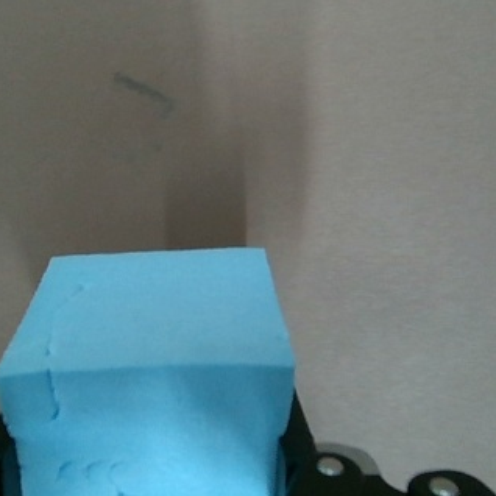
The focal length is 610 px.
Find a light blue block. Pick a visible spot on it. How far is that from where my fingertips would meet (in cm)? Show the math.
Where the fingertips would meet: at (157, 431), depth ≈ 16.4 cm
Light blue block: at (144, 379), depth ≈ 11.7 cm
Ahead = object depth - fingertip depth = 11.7 - 16.4 = -4.7 cm
Right of the fingertips ≈ 0.0 cm
Down from the fingertips ≈ -2.8 cm
Total distance = √(ahead² + right² + down²) = √((-4.7)² + 0.0² + (-2.8)²) = 5.5 cm
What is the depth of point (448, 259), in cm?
18.9
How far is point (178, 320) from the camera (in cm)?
13.1
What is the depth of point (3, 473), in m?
0.12
